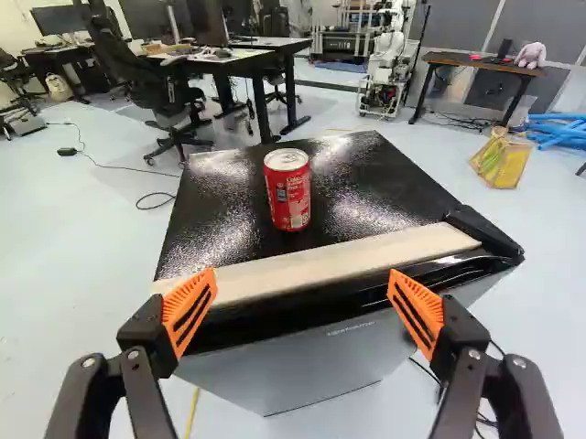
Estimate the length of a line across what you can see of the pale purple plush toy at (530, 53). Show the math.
True size: about 21.0 cm
Edge pixels: (530, 44), (530, 68)
Apparent size = 68 - 44 = 24 px
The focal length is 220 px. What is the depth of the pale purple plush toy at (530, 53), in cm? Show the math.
Depth = focal length * true size / apparent size = 220 * 21.0 / 24 = 192.5 cm
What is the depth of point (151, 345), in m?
0.11
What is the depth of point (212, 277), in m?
0.18
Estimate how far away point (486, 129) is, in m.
2.50
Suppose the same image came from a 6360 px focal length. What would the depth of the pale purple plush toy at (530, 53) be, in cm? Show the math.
Depth = focal length * true size / apparent size = 6360 * 21.0 / 24 = 5565.0 cm
